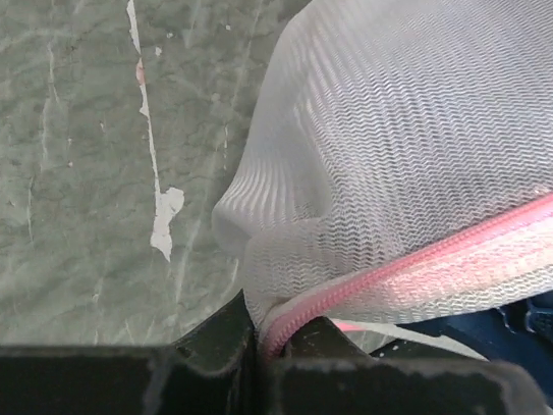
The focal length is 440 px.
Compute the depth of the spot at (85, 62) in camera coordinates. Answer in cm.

17.5 cm

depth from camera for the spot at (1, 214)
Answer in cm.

16.6 cm

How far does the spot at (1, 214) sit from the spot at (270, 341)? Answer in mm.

132 mm

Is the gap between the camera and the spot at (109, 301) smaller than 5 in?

No

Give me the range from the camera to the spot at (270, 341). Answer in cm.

8.2 cm

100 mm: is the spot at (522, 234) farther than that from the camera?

No

